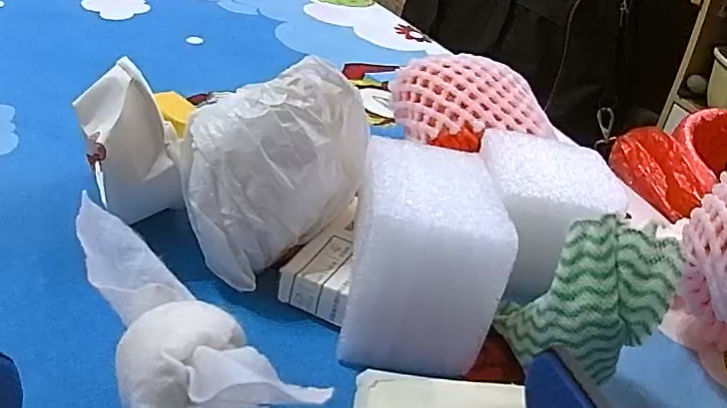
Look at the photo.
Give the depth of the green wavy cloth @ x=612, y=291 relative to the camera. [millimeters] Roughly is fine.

About 181 millimetres.

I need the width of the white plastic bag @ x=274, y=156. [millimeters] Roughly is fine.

82 millimetres

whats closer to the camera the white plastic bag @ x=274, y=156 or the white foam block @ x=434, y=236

The white foam block is the nearer one.

